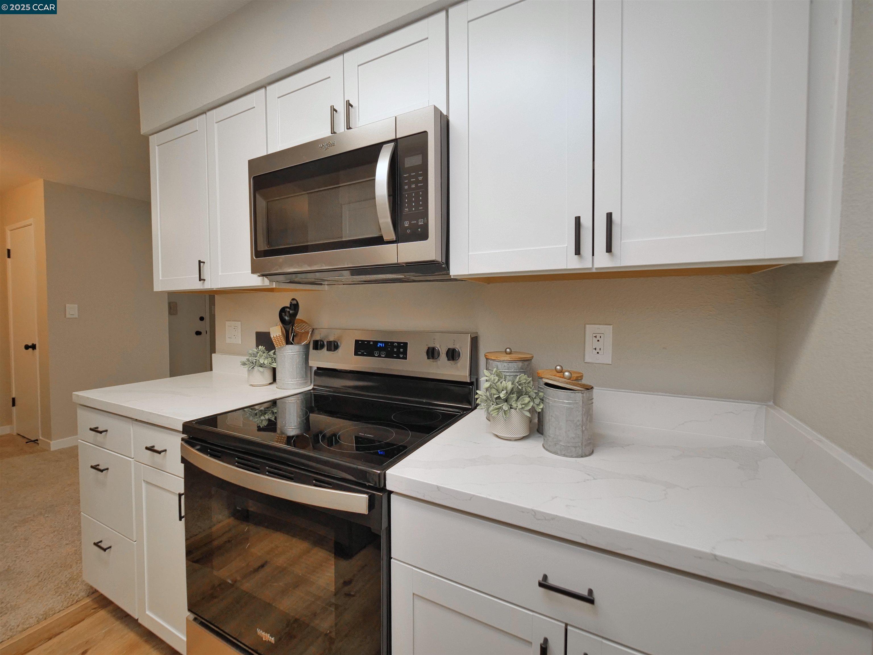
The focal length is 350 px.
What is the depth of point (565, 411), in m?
0.811
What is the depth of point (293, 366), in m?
1.509
